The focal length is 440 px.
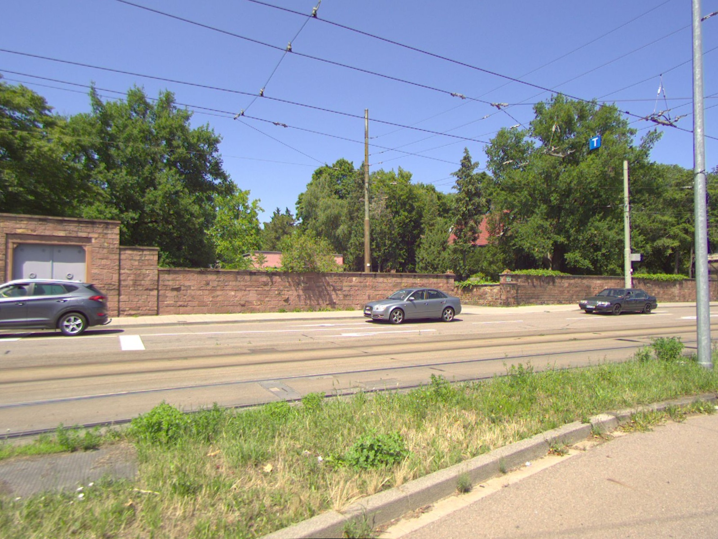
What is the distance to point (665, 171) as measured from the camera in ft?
165

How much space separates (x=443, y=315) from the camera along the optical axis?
2031 cm

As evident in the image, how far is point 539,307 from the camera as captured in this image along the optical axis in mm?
25749

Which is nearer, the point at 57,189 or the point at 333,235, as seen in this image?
the point at 57,189

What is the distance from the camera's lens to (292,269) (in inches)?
852

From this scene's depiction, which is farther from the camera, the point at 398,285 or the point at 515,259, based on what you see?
the point at 515,259

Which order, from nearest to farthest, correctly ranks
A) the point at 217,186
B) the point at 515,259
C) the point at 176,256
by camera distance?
1. the point at 176,256
2. the point at 217,186
3. the point at 515,259

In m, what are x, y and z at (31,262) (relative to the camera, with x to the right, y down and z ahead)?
(-12.81, -0.27, 16.77)

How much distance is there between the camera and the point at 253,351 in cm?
1000

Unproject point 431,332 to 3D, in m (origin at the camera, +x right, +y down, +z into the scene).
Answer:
(2.26, 1.90, 13.91)

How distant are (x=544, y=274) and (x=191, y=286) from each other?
23.2m

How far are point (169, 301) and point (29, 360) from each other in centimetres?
1050

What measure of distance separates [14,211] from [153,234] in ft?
42.0

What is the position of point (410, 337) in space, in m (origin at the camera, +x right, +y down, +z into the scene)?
(1.45, 1.87, 12.59)

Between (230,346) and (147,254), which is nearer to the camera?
(230,346)

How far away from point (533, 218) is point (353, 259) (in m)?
17.6

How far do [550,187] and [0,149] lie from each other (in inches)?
1731

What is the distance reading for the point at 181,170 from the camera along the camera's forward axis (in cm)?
3513

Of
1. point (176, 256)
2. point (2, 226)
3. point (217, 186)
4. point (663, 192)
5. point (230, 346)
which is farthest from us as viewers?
point (663, 192)

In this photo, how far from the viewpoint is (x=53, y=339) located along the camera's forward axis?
1165cm

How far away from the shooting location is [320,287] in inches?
882

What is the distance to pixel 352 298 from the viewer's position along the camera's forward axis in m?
23.2

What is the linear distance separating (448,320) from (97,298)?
13.0 meters
